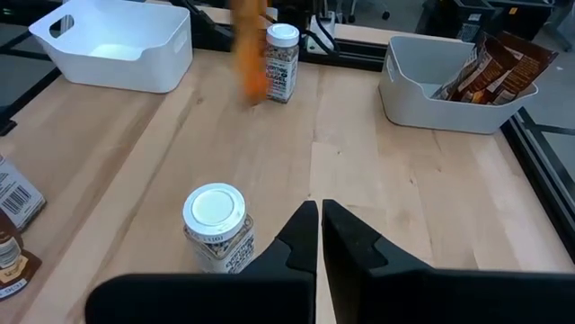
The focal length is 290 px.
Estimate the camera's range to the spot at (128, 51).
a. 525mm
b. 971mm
a

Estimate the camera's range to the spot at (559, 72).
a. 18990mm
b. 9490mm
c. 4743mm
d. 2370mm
d

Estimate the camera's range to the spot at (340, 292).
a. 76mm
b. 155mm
a

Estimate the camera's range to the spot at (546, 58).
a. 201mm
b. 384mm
b

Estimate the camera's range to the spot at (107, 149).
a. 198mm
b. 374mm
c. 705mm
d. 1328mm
b

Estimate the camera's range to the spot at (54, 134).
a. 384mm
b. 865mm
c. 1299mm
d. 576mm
a

